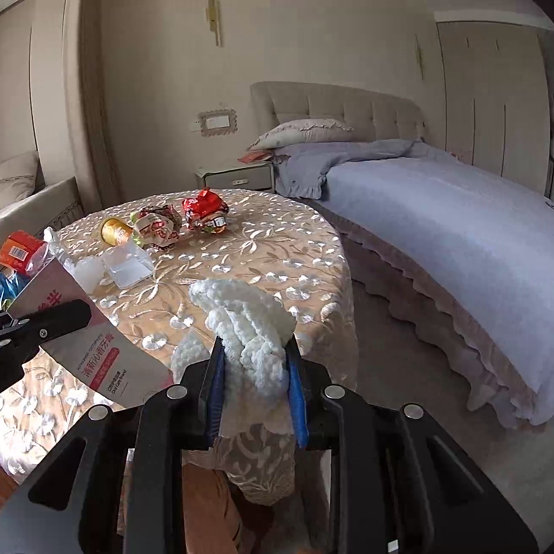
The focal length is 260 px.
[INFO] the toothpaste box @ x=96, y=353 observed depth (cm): 14.5
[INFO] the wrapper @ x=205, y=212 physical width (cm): 7.6
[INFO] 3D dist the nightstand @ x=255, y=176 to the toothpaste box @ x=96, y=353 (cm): 164.7
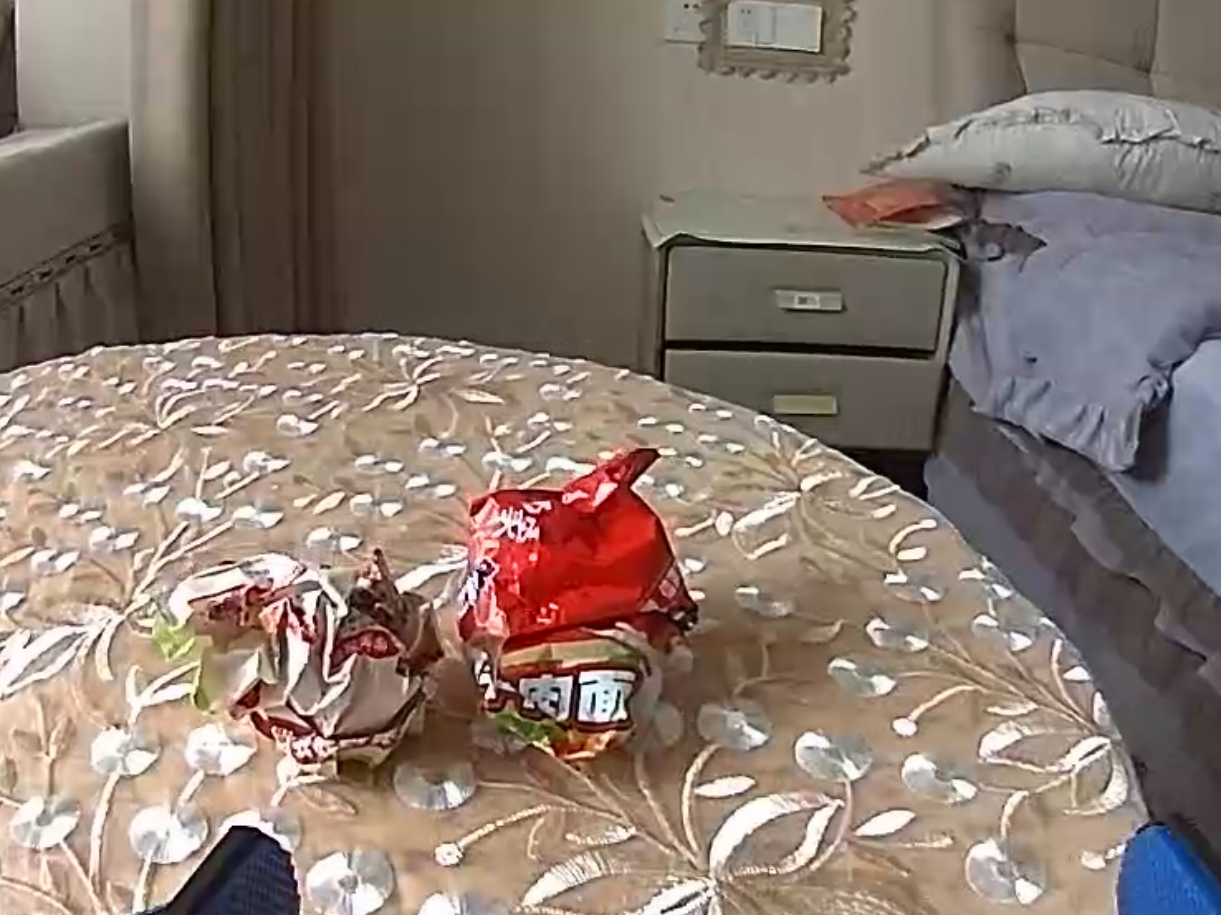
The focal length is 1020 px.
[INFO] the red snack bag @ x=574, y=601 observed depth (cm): 31.1
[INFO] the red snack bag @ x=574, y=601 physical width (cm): 7.2
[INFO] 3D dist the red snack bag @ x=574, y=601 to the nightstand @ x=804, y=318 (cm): 129.5
